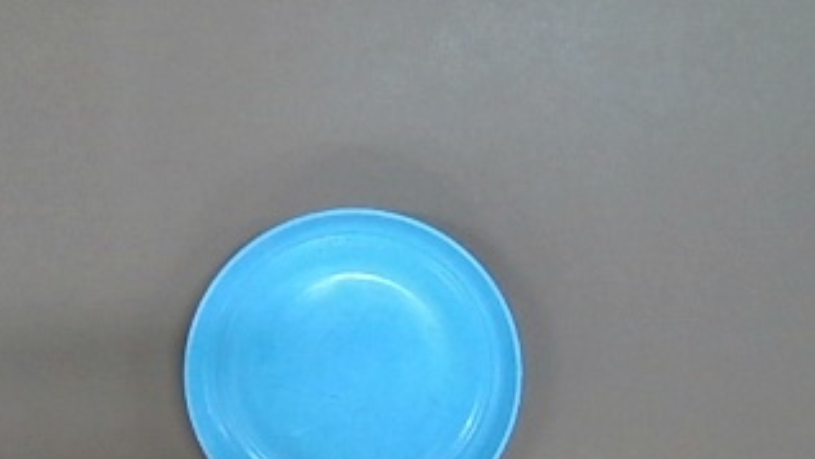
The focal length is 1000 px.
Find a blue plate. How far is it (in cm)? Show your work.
Location: (352, 352)
Edges: (185, 374), (521, 374)
Size in the image = 521 − 185 = 336 px
Physical size ≈ 19.8 cm
Depth = focal length × physical size / size in the image = 1000 × 19.8 / 336 = 58.9 cm
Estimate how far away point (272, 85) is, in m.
0.574
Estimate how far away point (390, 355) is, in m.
0.601
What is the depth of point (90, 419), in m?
0.618
